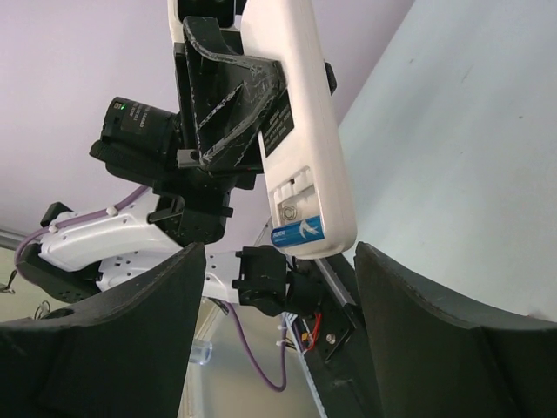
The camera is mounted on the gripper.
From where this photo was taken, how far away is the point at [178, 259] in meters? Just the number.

0.120

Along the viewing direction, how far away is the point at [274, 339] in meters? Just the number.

0.635

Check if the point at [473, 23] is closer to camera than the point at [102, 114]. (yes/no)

Yes.

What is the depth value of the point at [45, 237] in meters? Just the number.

0.403

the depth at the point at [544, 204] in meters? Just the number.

0.321

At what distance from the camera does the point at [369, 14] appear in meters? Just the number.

0.658

